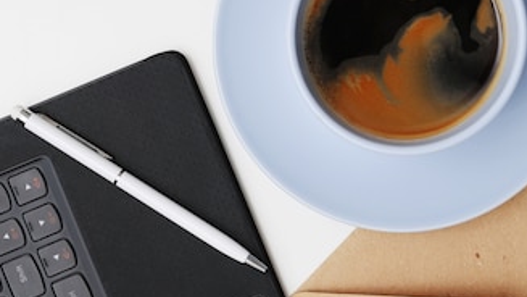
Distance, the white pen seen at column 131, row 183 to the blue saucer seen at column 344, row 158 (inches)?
4
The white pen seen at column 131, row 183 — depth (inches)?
30
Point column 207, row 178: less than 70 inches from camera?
yes
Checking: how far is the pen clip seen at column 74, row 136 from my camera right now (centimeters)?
76
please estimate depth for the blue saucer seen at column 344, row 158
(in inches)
30
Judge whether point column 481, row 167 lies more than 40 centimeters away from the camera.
yes
